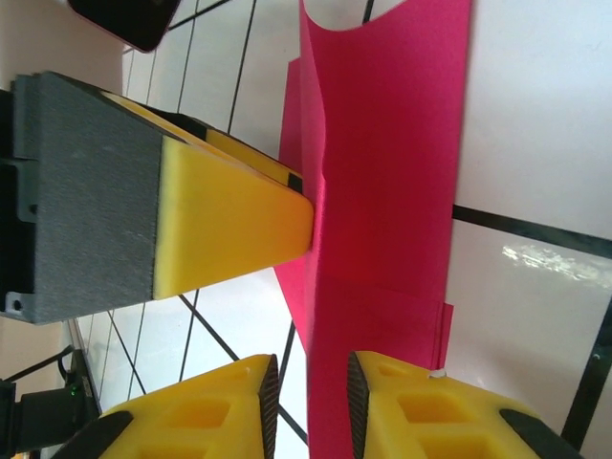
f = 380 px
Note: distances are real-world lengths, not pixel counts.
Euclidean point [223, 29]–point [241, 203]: 21 cm
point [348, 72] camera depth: 14 cm
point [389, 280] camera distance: 12 cm
